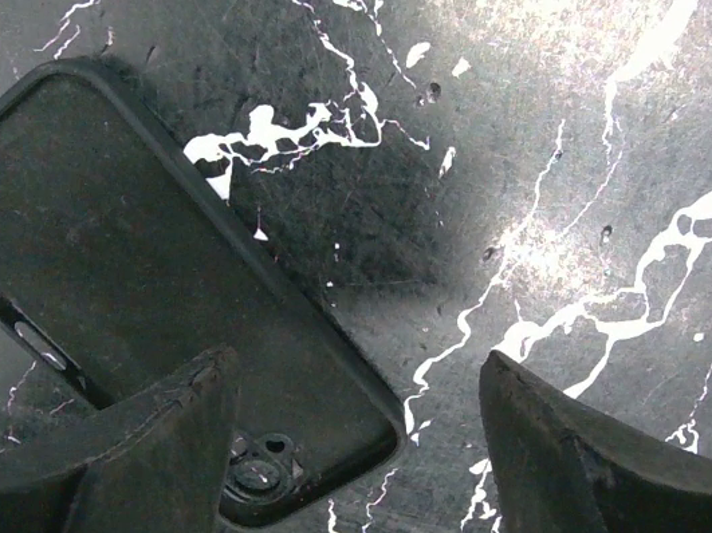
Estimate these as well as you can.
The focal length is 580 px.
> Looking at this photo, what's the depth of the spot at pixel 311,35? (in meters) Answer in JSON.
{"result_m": 0.147}
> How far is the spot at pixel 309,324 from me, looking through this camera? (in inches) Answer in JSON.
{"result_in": 6.9}
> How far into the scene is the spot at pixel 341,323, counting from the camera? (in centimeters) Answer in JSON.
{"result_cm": 17.9}
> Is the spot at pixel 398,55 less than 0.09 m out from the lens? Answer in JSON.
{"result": false}
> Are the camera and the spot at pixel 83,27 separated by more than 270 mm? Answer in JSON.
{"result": false}
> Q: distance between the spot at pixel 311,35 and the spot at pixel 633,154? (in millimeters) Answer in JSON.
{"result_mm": 90}
